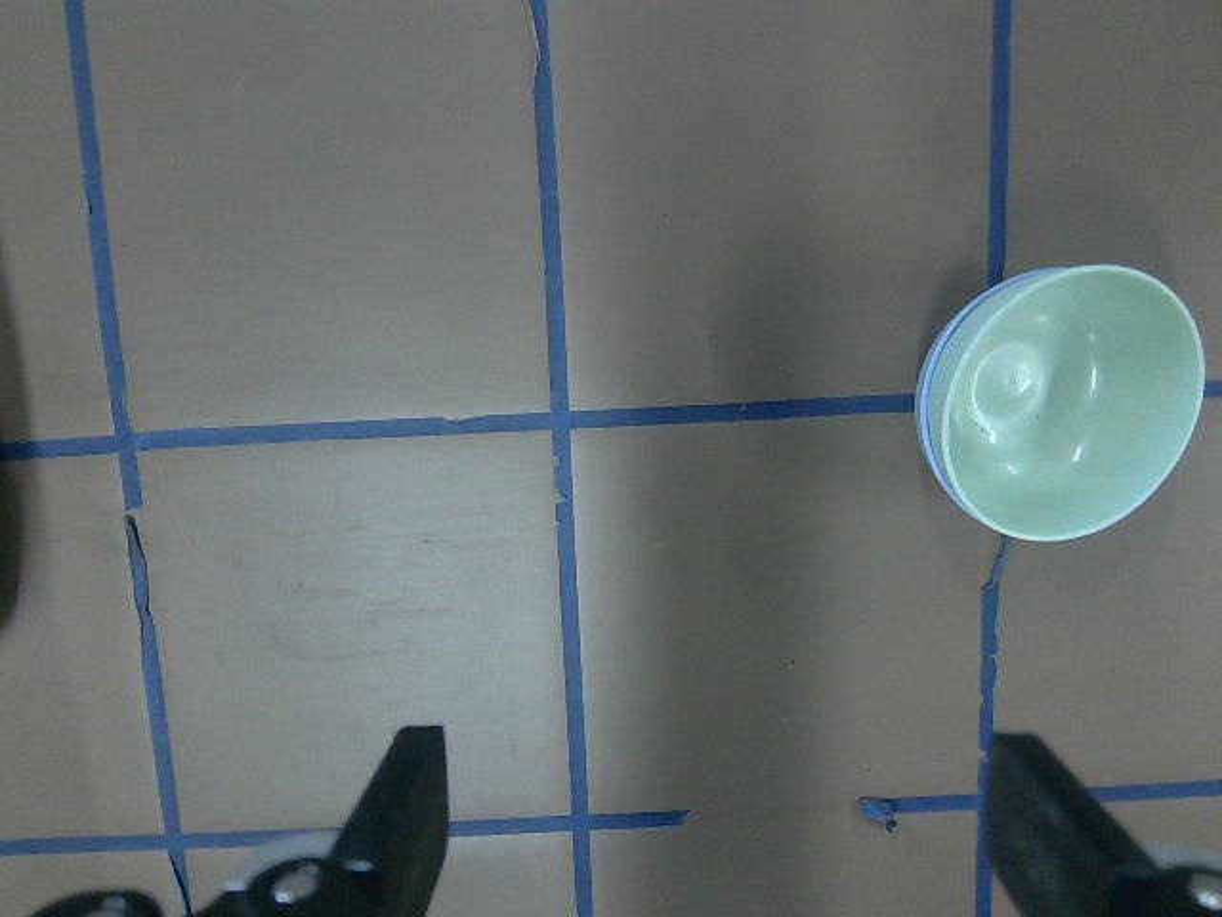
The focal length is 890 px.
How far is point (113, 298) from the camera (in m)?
0.483
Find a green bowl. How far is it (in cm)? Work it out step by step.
Position in the image: (1062, 386)
Opposite edges: (973, 305), (1156, 488)
Apparent size = sqrt((1156 - 973)**2 + (488 - 305)**2) = 259 px
Actual size ~ 13.2 cm
Distance from the camera = focal length * actual size / apparent size = 890 * 13.2 / 259 = 45.4 cm
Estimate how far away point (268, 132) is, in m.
0.470
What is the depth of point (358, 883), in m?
0.110
